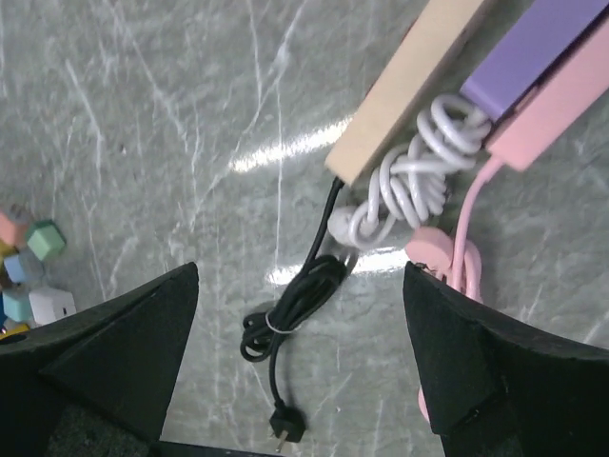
<question>Distance of the plug from the gripper fingertips (millimeters)?</question>
<answer>Approximately 338 mm</answer>
